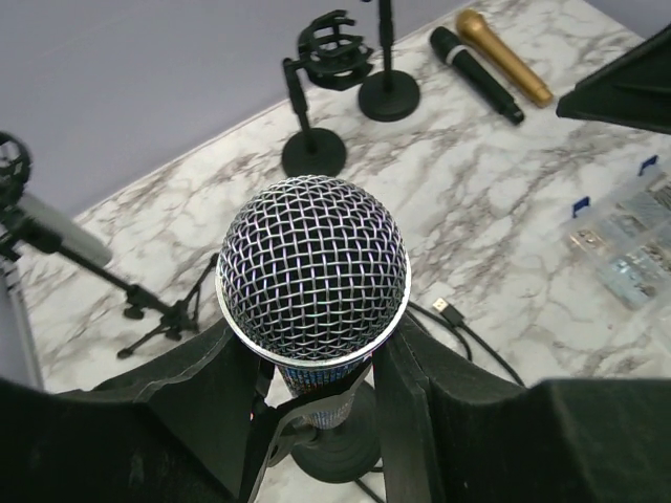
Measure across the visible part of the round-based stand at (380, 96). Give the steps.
Real size ~ 10.4 cm
Edges: (359, 96), (419, 96)
Size in the image = 419 - 359 = 60 px
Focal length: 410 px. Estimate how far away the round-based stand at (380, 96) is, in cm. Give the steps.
Distance from the camera = focal length * real size / size in the image = 410 * 10.4 / 60 = 71.1 cm
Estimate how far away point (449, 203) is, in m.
0.613
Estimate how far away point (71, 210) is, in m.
0.699
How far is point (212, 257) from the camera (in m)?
0.623
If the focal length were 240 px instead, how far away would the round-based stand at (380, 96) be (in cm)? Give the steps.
Distance from the camera = focal length * real size / size in the image = 240 * 10.4 / 60 = 41.6 cm
